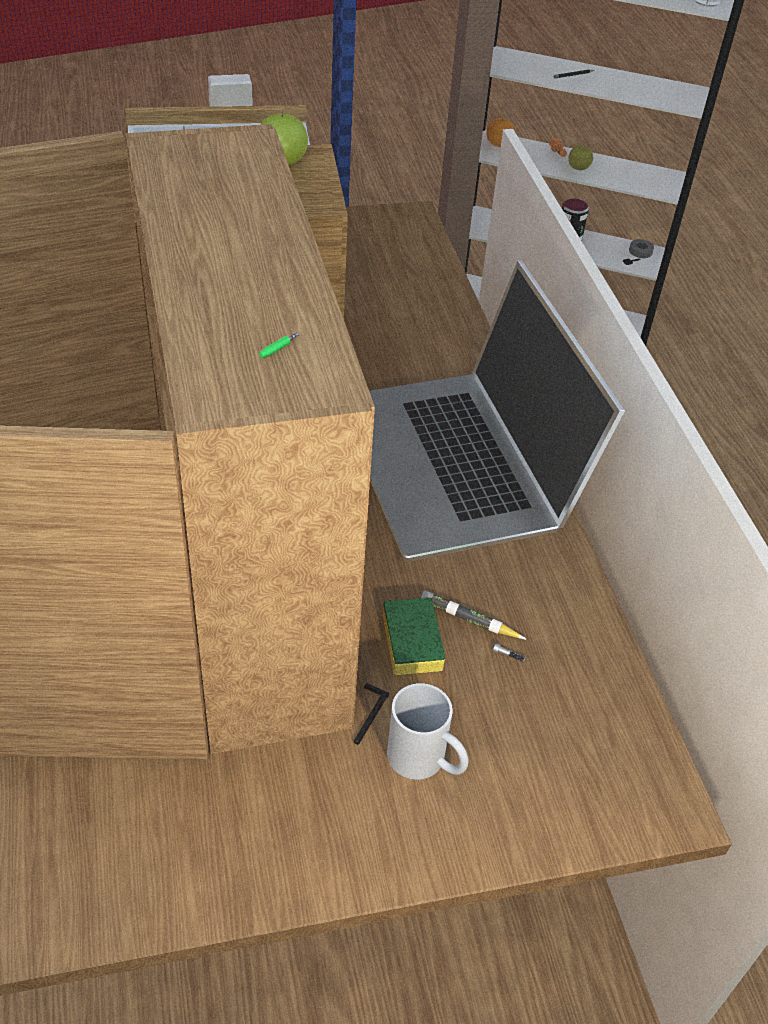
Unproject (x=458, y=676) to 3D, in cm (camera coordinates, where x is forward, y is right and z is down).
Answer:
(140.4, 9.5, 20.9)

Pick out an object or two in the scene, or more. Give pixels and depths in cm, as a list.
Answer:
- laptop [493,436]: 170.5 cm
- mug [422,747]: 124.9 cm

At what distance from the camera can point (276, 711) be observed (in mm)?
1276

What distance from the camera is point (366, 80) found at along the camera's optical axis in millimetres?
4287

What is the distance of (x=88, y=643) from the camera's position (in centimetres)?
113.3

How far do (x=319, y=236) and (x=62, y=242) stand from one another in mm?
386

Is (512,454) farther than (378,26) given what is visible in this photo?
No

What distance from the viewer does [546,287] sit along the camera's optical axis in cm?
200.3

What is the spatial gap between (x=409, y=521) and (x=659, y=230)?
2.448 metres

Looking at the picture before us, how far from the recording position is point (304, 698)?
1270 millimetres

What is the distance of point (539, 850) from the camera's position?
124.6 centimetres

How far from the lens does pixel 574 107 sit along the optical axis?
13.873 feet

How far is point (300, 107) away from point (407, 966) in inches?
58.15

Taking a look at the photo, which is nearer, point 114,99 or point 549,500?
point 549,500

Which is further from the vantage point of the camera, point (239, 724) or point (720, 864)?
point (720, 864)

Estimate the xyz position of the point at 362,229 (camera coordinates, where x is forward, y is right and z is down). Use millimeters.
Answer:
(2109, -41, -539)

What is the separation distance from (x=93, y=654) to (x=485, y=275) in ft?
4.793

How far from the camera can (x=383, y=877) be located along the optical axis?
1.213 meters
